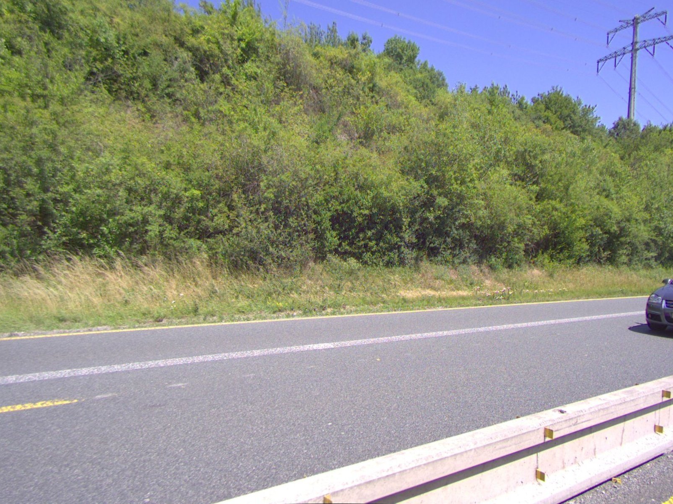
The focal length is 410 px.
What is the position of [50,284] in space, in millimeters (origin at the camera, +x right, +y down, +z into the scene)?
(-6619, 715, 9621)

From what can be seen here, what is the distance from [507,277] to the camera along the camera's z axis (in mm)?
17486

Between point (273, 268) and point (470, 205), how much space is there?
8.95m

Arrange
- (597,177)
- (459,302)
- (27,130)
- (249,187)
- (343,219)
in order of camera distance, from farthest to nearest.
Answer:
1. (597,177)
2. (343,219)
3. (249,187)
4. (459,302)
5. (27,130)

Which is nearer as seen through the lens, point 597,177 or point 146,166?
point 146,166

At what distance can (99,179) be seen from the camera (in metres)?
10.9

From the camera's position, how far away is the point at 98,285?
395 inches

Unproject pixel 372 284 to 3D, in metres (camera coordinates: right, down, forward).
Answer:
(1.12, 0.98, 12.67)

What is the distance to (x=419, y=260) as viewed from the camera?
16.4m

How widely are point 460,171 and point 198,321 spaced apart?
1293cm

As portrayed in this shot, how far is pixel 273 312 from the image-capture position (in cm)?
988

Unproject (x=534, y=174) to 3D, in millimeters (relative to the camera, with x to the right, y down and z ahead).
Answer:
(10027, -3765, 20914)

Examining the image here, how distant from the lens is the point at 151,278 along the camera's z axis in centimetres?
1098

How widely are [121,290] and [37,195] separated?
2946 mm

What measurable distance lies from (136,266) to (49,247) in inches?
82.2

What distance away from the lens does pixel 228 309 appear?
9862 millimetres

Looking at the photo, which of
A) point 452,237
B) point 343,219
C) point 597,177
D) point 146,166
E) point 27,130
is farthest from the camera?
point 597,177

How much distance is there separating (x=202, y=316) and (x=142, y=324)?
1.43 metres

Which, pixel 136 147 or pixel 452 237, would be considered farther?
pixel 452 237

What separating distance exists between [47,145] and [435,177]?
41.5 ft

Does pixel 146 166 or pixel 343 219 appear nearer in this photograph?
pixel 146 166

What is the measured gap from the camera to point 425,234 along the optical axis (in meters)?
16.7

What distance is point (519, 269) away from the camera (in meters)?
19.1
